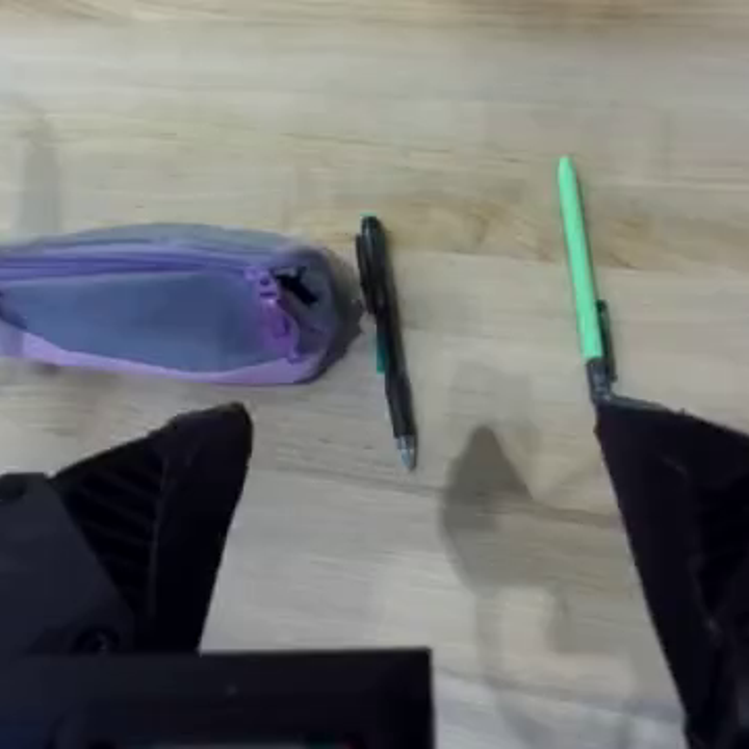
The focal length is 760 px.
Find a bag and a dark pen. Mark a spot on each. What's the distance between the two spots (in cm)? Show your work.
Bag: pixel (194, 302), depth: about 37.3 cm
Dark pen: pixel (371, 242), depth: about 43.0 cm
Difference in the image plane: about 9.2 cm
Depth difference = 43.0 - 37.3 = 5.7 cm
Distance = sqrt(difference in the image plane^2 + depth difference^2) = sqrt(9.2^2 + 5.7^2) = 10.8 cm
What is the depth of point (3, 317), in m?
0.407
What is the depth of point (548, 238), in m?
0.419
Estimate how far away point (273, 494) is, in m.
0.433
